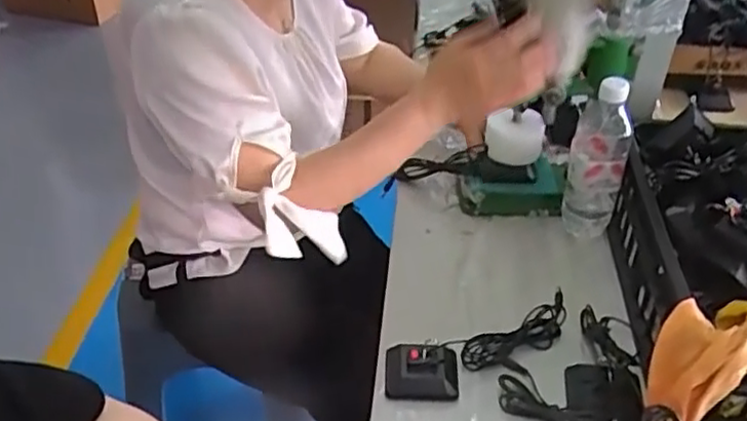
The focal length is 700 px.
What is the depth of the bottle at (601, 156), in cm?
92.5
